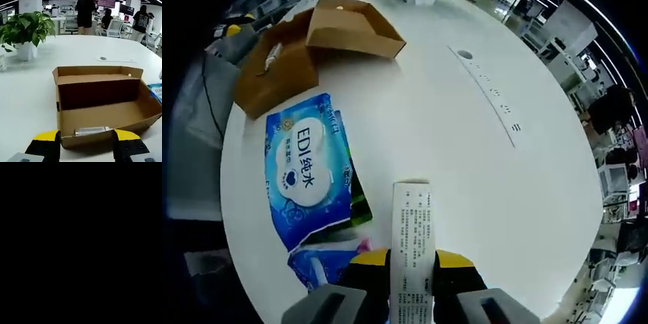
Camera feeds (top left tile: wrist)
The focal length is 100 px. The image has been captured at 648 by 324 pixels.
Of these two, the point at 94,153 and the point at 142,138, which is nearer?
the point at 94,153

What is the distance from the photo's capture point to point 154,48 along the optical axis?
3.05m

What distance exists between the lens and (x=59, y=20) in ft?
9.50

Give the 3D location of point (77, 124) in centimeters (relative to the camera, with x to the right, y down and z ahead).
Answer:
(-1.0, 12.8, 28.5)

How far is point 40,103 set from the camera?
0.34 meters

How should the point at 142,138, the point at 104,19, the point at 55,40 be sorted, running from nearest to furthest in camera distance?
the point at 142,138, the point at 55,40, the point at 104,19

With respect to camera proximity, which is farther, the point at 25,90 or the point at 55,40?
the point at 55,40

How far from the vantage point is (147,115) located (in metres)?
0.29

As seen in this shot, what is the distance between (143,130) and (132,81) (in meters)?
0.17

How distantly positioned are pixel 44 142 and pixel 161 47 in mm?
4901

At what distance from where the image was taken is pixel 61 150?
22.4 centimetres

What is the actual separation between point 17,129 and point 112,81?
0.34 metres

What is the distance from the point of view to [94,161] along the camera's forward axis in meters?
0.20

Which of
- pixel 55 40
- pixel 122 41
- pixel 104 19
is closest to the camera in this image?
pixel 55 40

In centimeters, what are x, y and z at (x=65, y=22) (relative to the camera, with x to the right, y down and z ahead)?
(-49.6, -175.9, 278.0)

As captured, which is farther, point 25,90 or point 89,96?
point 25,90

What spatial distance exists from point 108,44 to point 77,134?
819 mm

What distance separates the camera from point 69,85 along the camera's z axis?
297 millimetres

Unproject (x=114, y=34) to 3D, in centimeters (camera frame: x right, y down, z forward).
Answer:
(91.9, -132.5, 260.7)

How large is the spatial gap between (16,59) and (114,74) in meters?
0.62

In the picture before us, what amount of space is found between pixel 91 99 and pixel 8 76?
0.45 metres

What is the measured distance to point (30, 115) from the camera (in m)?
0.30

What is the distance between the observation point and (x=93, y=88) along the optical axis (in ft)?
1.04
